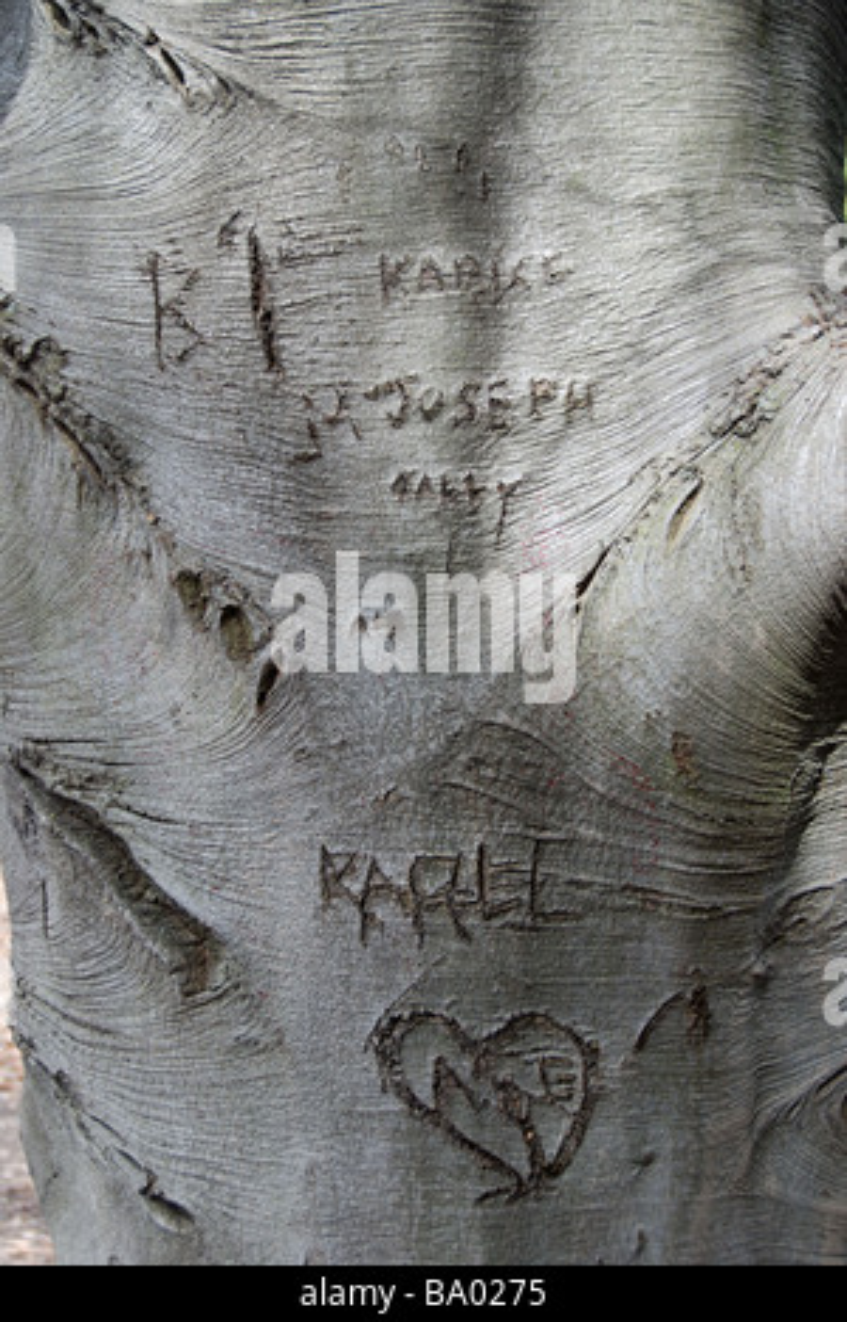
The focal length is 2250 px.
Prompt: In this picture, how far from the camera is the carved heart located at (495, 1091), in meters?
Response: 1.36 meters

Prompt: If you measured the carved heart located at (495, 1091) with a tape, what would you get along its longest side, in meters?
Response: 0.14 meters

